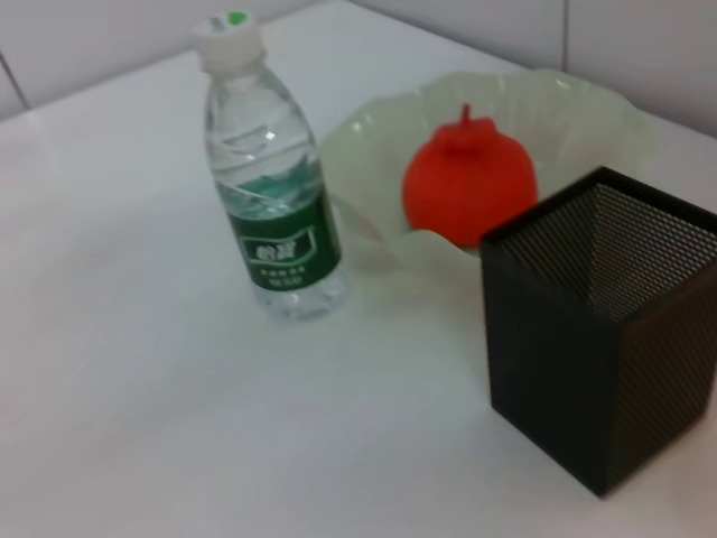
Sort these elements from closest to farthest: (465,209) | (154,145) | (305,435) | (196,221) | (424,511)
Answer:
(424,511), (305,435), (465,209), (196,221), (154,145)

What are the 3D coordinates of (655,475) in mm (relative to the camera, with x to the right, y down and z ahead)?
(127, 90, 301)

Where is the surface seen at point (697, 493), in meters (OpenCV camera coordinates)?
(0.141, 0.095, 0.291)

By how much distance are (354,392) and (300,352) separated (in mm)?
48

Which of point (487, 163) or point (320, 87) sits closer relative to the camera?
point (487, 163)

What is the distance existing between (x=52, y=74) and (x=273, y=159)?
1.808ft

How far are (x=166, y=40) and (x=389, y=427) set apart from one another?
64.4 centimetres

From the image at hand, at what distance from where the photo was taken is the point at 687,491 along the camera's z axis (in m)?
0.292

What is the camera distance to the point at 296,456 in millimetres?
341

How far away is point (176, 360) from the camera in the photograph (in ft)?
1.349

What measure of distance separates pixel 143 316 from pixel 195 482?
0.146m

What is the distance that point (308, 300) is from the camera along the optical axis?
1.335 ft

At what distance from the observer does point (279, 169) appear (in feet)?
1.165

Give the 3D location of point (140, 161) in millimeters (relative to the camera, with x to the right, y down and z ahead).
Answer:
(-206, -99, 624)

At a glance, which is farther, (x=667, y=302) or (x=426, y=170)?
(x=426, y=170)

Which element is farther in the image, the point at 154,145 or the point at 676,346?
the point at 154,145

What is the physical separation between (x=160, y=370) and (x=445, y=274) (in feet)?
0.596

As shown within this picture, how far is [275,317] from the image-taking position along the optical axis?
425 millimetres

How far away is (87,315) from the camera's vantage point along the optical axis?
1.511 feet

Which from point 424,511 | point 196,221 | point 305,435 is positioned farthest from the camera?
point 196,221

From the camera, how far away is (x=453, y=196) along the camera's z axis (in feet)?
1.376

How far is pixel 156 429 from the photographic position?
1.218ft

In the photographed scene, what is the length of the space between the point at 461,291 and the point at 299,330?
0.331 ft
